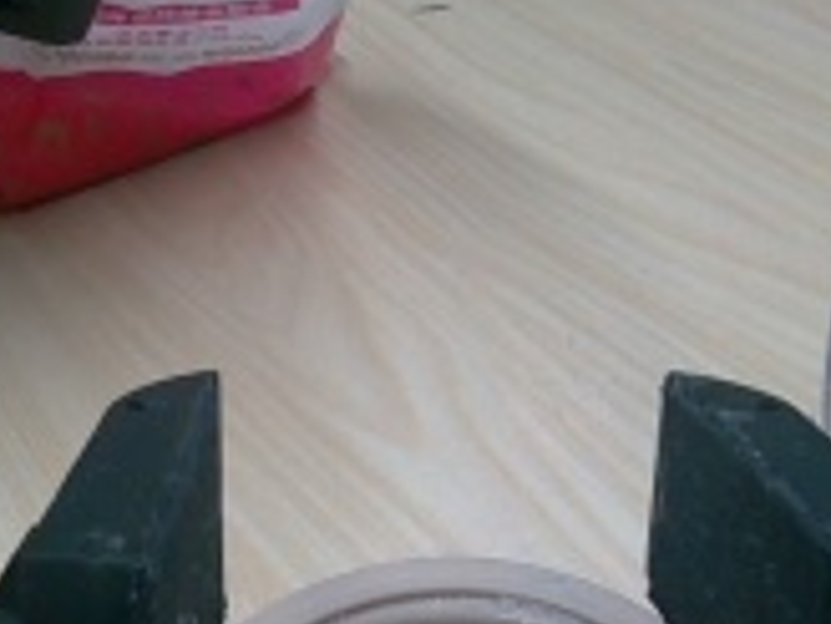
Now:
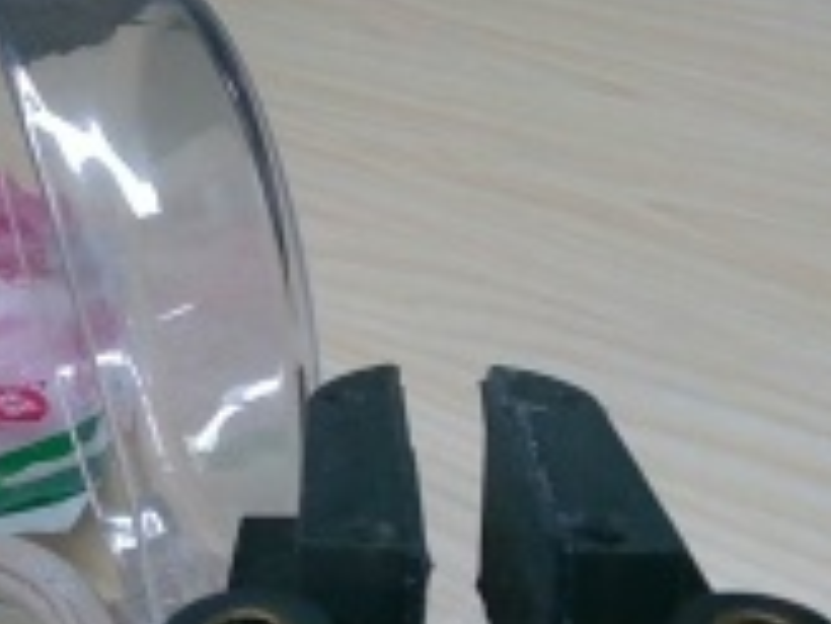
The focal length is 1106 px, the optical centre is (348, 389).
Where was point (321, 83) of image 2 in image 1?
[747, 62]
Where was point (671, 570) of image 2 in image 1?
on the gripper
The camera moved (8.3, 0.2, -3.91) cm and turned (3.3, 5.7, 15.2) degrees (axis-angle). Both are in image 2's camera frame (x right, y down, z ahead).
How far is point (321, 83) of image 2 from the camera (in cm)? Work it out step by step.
Same point in image 1: (747, 62)
Lens distortion: small
Corrected for the turn = (747, 62) rotated by (-3.3, -5.7, -15.2) degrees = (536, 63)
Shift in x = 536 − 321 = 215 px
Pixels from centre = 536 − 348 = 188 px
Depth = (focal length × move right − pixels from centre × move ahead) / shift = (1106 × 8.3 − 188 × (-3.91)) / 215 = (9179.8 − (-735.08)) / 215 = 9914.88 / 215 = 46.1 cm
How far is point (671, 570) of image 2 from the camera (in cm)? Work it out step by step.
Same point in image 1: it moves with the camera, so can't triangulate
Estimated depth ≈ 7.6 cm
